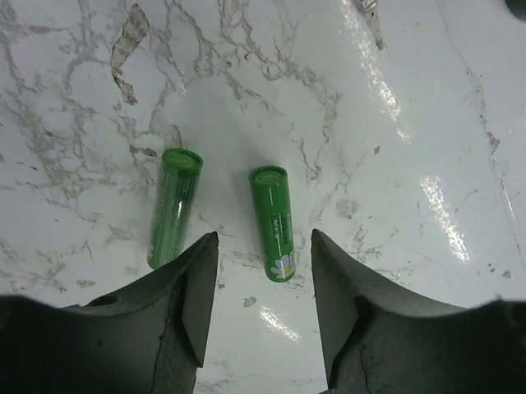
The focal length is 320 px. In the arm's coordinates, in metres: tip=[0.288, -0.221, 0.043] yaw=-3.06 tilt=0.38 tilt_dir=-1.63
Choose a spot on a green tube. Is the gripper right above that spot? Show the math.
Green tube: pixel (269, 180)
Spot straight below the gripper: (262, 222)
Offset right in the image ~ 0.004 m
Offset up in the image ~ 0.022 m
Image right, in the arm's axes = (cos(yaw), sin(yaw)) = (cos(-3.06), sin(-3.06)) = (-0.997, -0.082)
Image up, in the arm's axes = (-sin(yaw), cos(yaw)) = (0.082, -0.997)
Move = offset right * image right + offset up * image up = 0.004 * (-0.997, -0.082) + 0.022 * (0.082, -0.997) = (-0.002, -0.022) m
New position = tip + move = (0.288, -0.221) + (-0.002, -0.022) = (0.286, -0.243) m
Distance to move = sqrt((-0.002)**2 + (-0.022)**2) = 0.022 m
Lined up (within 0.02 m)? 0.022 >= 0.02, so no
